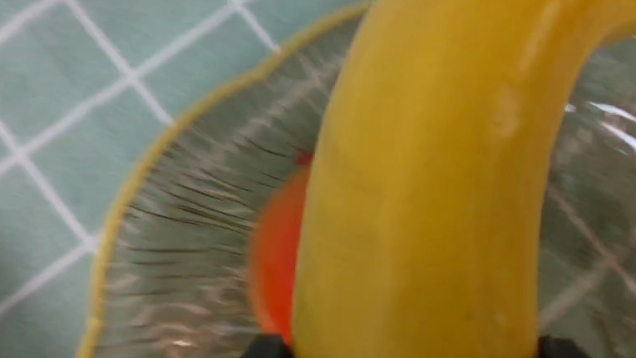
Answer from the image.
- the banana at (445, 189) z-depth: 94 mm
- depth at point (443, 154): 95 mm
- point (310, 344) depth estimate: 101 mm
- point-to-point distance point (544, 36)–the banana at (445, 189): 27 mm
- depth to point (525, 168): 100 mm
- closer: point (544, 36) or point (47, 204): point (544, 36)
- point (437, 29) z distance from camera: 101 mm
